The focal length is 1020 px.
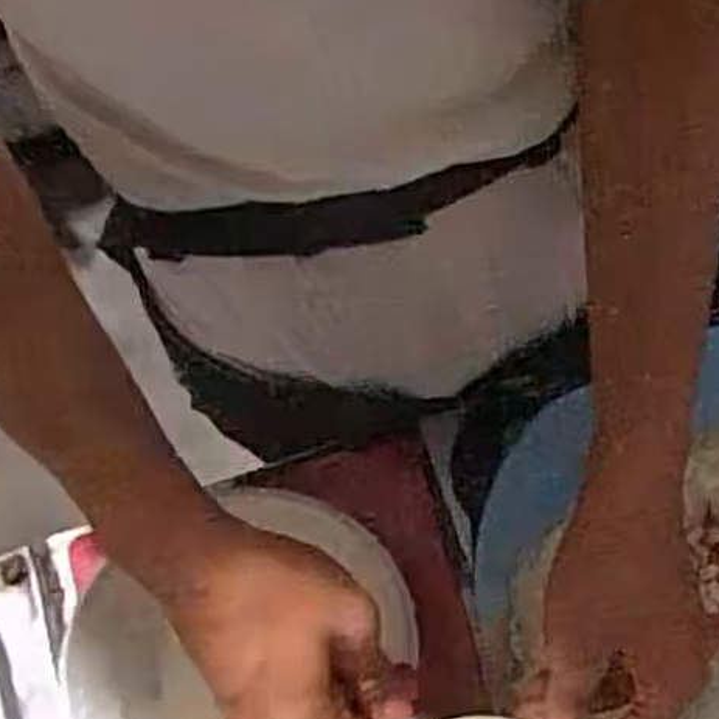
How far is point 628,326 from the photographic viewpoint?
0.395m

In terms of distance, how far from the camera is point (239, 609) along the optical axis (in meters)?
0.382

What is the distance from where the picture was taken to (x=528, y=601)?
0.490 meters

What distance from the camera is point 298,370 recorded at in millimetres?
477

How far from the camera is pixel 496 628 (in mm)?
494

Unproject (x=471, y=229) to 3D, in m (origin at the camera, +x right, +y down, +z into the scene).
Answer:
(0.053, -0.059, 0.464)

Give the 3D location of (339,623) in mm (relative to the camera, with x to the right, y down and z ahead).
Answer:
(-6, 100, 387)

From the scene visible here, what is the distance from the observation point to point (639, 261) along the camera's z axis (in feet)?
1.297

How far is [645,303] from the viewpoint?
1.291 feet

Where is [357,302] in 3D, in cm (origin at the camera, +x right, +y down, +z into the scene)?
(0.2, -2.5, 47.3)

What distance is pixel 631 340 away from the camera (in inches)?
15.52

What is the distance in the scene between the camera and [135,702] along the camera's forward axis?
49.1 centimetres
